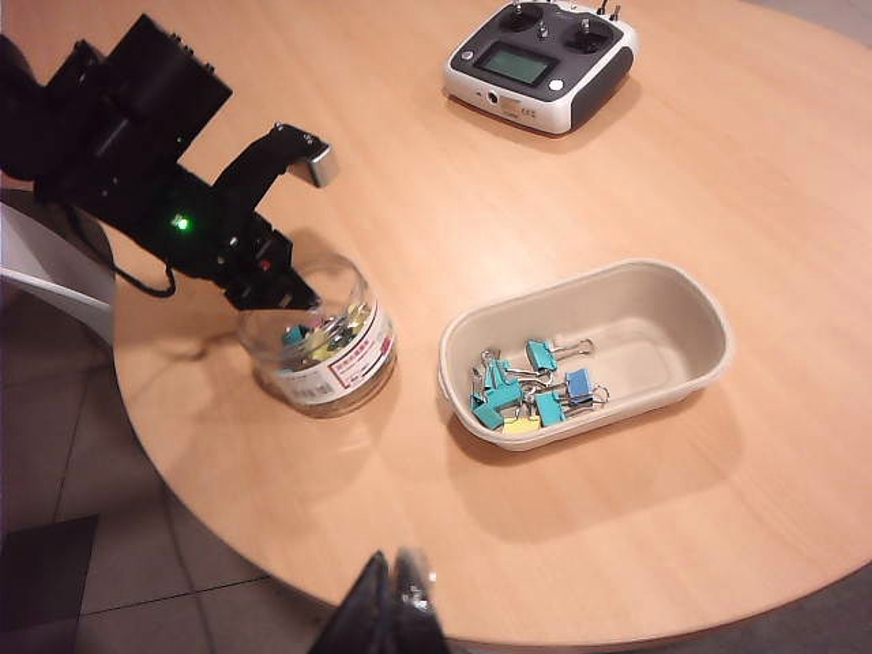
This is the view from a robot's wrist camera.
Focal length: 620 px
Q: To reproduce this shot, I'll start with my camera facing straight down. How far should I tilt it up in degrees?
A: 39
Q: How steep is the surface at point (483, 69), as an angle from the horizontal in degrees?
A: 11
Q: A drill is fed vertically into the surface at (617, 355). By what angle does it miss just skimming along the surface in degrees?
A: 89
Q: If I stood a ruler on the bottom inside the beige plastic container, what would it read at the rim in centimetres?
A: 5
